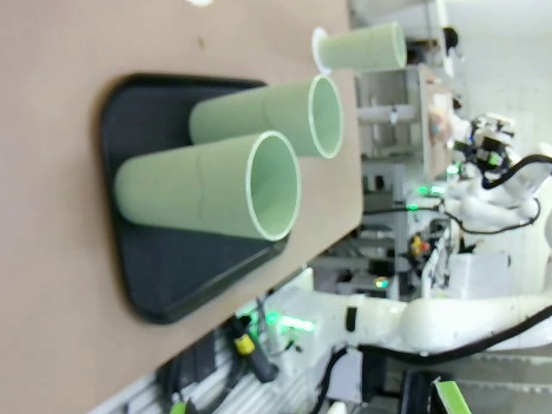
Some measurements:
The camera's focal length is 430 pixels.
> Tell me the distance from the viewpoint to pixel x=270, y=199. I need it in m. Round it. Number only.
0.38
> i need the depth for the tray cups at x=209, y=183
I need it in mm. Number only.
324
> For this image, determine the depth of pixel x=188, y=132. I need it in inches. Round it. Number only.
19
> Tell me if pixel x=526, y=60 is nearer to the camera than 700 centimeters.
Yes
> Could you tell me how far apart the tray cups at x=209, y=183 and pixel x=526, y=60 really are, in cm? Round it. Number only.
490
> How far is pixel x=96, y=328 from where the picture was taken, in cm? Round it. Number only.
37
